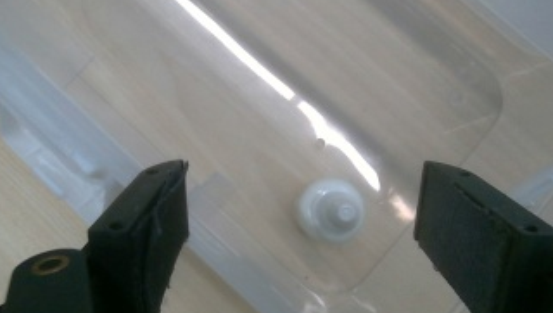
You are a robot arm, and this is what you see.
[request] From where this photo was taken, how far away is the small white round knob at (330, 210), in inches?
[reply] 8.9 in
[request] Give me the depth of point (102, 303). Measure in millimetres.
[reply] 69 mm
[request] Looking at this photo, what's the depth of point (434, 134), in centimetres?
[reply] 23.2 cm
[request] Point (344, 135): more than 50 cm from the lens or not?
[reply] no
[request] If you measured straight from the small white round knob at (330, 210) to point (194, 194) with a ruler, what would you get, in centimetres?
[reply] 8.2 cm
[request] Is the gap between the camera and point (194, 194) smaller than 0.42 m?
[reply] yes
